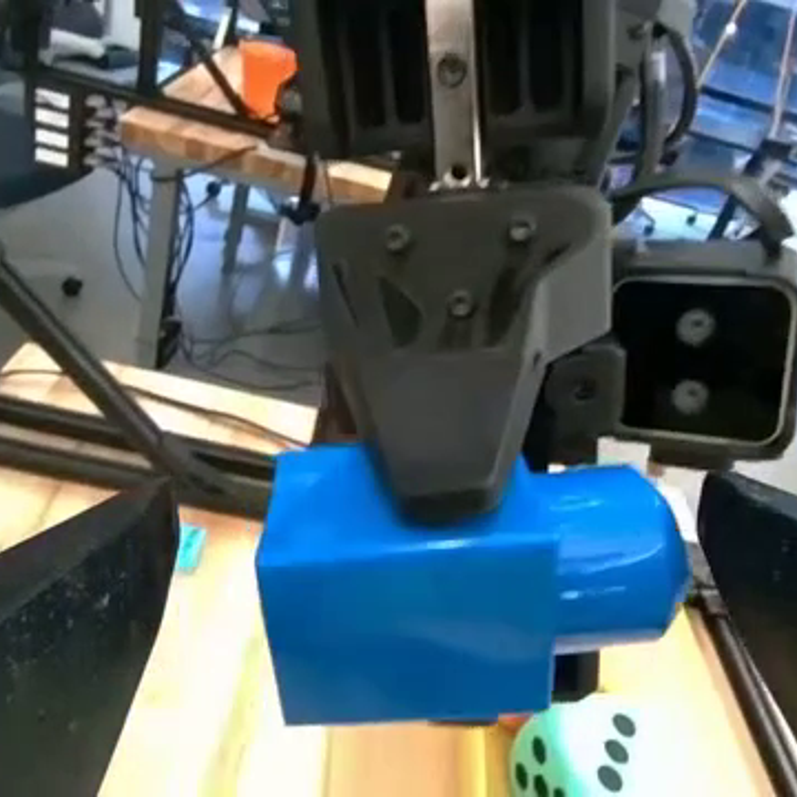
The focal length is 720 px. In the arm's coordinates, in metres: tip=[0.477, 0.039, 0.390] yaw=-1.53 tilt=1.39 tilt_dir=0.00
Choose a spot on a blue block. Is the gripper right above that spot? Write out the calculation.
Blue block: pixel (457, 581)
Where the gripper would land: (456, 516)
Error right in the picture ≈ -0.003 m
Error up in the picture ≈ -0.020 m
Picture right, in the arm's axes = (cos(yaw), sin(yaw)) = (cos(-1.53), sin(-1.53)) = (0.041, -0.999)
Picture up, in the arm's axes = (-sin(yaw), cos(yaw)) = (0.999, 0.041)
Move = error right × picture right + error up × picture up = -0.003 × (0.041, -0.999) + (-0.020) × (0.999, 0.041) = (-0.020, 0.002) m
New position = tip + move = (0.477, 0.039) + (-0.020, 0.002) = (0.457, 0.041) m
Distance to move = √((-0.020)² + 0.002²) = 0.02010 m
Lined up (within 0.02 m)? 0.02010 ≥ 0.02, so no
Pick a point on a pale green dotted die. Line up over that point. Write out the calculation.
Pale green dotted die: pixel (583, 751)
Where the gripper would land: (456, 516)
Error right in the picture ≈ 0.181 m
Error up in the picture ≈ 0.183 m, after correcting for the viewing angle (in raw pixels, the point is below the landing spot)
Picture right, in the arm's axes = (cos(yaw), sin(yaw)) = (cos(-1.53), sin(-1.53)) = (0.041, -0.999)
Picture up, in the arm's axes = (-sin(yaw), cos(yaw)) = (0.999, 0.041)
Move = error right × picture right + error up × picture up = 0.181 × (0.041, -0.999) + 0.183 × (0.999, 0.041) = (0.190, -0.173) m
New position = tip + move = (0.477, 0.039) + (0.190, -0.173) = (0.667, -0.134) m
Distance to move = √(0.190² + (-0.173)²) = 0.257 m
Lined up to begin with (within 0.02 m)? 0.257 ≥ 0.02, so no
